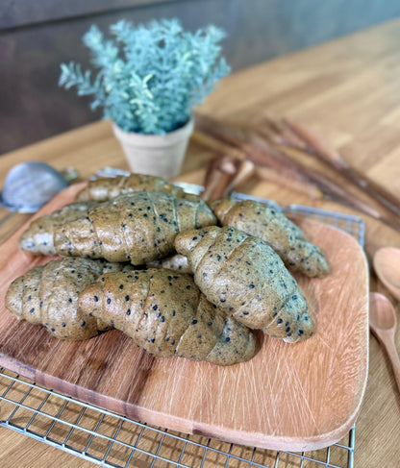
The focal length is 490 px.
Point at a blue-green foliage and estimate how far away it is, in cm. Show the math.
Position in the image: (149, 73)
Edge pixels: (59, 83), (226, 63)
Span in pixels = sqrt((226 - 59)^2 + (83 - 63)^2) = 168 px
Physical span: about 14.9 cm
Distance = focal length * physical span / span in pixels = 490 * 14.9 / 168 = 43.5 cm
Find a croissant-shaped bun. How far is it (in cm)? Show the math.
Position in the image: (121, 228)
Edge pixels: (21, 243), (212, 214)
Span in pixels = sqrt((212 - 21)^2 + (243 - 214)^2) = 193 px
Physical span: about 13.7 cm
Distance = focal length * physical span / span in pixels = 490 * 13.7 / 193 = 34.8 cm
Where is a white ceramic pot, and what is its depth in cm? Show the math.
Position in the image: (156, 150)
Edge pixels: (122, 148), (186, 150)
Span in pixels = sqrt((186 - 122)^2 + (150 - 148)^2) = 64 px
Physical span: about 6.0 cm
Distance = focal length * physical span / span in pixels = 490 * 6.0 / 64 = 45.9 cm
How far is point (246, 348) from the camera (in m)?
0.328
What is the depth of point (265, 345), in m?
0.340
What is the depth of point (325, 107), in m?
0.649
